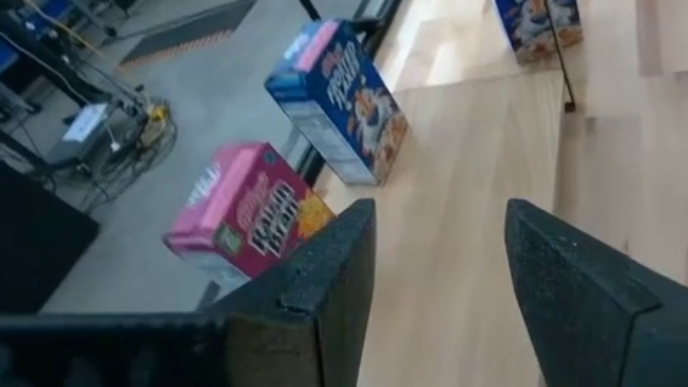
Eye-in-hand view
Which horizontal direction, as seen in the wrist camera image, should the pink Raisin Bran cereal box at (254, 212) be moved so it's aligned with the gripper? Right
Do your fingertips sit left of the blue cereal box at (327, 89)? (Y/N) N
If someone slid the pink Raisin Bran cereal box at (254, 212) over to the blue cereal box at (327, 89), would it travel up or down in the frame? Up
